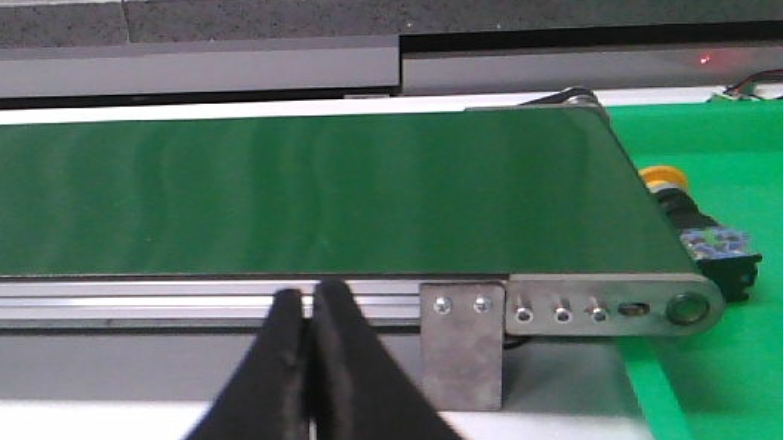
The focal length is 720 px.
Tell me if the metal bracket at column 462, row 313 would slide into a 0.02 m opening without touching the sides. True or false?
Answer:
false
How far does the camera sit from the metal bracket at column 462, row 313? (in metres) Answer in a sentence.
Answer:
Measured from the camera, the metal bracket at column 462, row 313 is 0.291 m away.
